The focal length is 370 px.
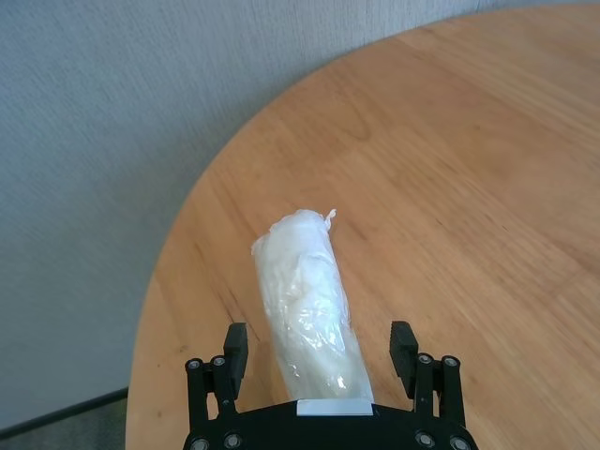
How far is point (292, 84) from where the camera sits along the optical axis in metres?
0.358

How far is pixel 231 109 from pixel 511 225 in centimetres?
28.8

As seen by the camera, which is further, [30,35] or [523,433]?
[30,35]

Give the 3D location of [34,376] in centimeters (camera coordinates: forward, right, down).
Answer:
(76.7, -55.0, 31.1)

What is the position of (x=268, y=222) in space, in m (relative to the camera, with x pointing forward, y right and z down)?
(0.271, -0.020, -0.005)

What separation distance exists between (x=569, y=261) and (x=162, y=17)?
13.71 inches

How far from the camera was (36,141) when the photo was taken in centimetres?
36.0

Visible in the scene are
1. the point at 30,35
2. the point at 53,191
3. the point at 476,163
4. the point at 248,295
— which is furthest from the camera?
the point at 53,191

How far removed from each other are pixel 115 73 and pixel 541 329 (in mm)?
379

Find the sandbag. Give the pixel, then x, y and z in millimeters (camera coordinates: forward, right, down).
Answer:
(305, 292), at (185, 5, 32)

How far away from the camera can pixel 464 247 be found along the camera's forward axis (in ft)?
0.766

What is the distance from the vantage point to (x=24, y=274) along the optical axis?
1.658 ft

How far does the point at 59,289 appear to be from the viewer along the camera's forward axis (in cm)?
55.4

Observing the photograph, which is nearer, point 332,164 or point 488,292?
point 488,292

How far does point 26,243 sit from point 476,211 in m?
0.512

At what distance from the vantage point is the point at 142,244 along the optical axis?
52.6cm

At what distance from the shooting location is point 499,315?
20.7 centimetres

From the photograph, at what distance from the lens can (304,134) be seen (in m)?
0.316
